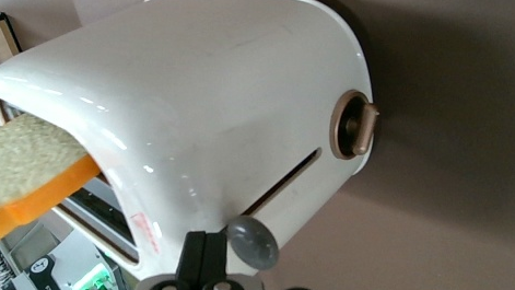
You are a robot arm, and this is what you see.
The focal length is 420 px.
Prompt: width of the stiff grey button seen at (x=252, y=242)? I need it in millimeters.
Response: 24

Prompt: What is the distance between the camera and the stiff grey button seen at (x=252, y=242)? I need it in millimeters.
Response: 167

